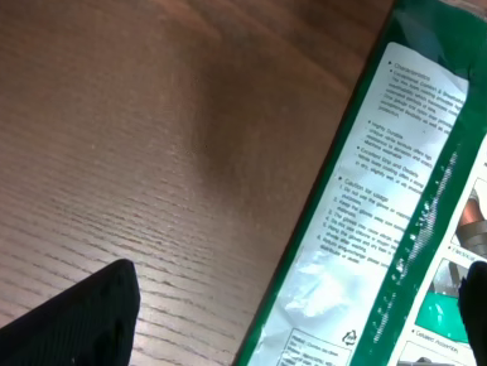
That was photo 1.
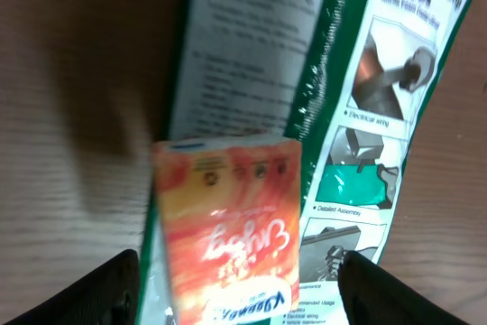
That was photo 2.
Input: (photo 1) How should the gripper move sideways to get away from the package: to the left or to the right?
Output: left
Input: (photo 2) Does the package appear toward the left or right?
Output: right
